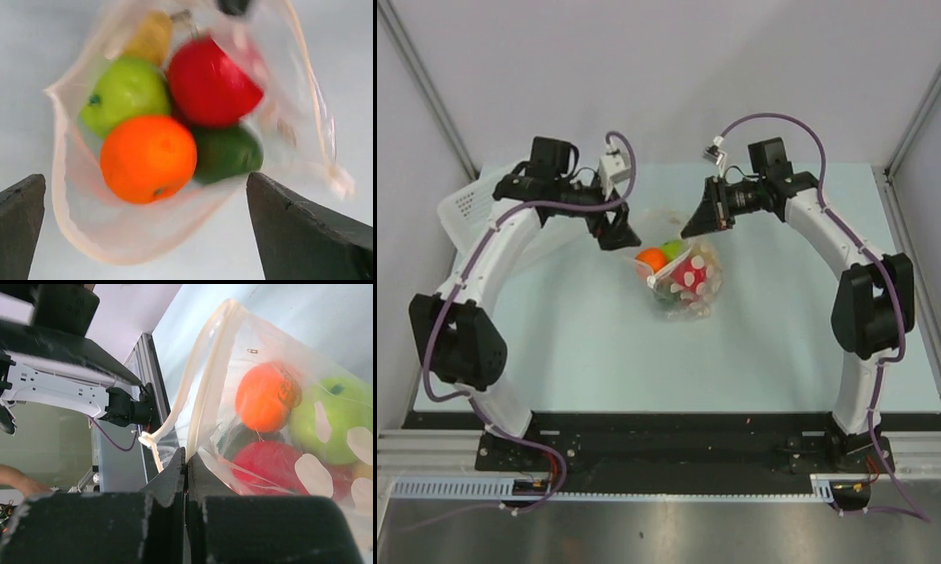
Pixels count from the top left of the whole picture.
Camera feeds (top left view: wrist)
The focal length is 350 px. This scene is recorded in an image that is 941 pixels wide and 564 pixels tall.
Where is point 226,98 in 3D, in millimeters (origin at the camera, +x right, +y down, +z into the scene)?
(29, -30, 267)

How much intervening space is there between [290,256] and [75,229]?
0.29 metres

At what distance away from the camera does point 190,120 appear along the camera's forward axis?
0.30 m

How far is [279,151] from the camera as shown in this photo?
0.41m

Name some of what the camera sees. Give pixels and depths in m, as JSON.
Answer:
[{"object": "orange fruit", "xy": [147, 157], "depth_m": 0.242}]

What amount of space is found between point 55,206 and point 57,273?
0.224ft

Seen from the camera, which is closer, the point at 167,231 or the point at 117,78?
the point at 117,78

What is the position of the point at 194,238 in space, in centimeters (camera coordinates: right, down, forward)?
(0.8, 10.3, 37.4)

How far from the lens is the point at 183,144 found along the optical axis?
0.26 metres

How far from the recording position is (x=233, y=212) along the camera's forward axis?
386 millimetres

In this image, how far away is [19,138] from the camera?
0.37 metres

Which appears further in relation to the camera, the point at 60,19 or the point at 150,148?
the point at 60,19

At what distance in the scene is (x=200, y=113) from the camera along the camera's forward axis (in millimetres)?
283

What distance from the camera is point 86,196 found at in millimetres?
366

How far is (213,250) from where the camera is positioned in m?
0.38

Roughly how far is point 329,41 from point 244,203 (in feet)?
0.74

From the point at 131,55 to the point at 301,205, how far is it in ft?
0.83

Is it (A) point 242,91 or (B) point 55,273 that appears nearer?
(A) point 242,91
